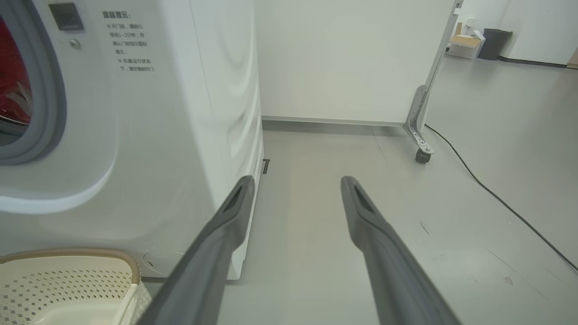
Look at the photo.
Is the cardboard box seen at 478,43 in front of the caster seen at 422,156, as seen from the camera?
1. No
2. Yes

1.

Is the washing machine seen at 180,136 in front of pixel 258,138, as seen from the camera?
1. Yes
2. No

1.

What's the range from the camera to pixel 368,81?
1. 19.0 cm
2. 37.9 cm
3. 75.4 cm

3.

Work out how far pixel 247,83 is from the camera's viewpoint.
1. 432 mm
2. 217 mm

1.

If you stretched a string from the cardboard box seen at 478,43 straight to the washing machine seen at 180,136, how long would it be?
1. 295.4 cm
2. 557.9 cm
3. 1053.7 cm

1.

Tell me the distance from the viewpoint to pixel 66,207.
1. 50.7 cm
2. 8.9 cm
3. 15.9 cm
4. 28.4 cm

4.

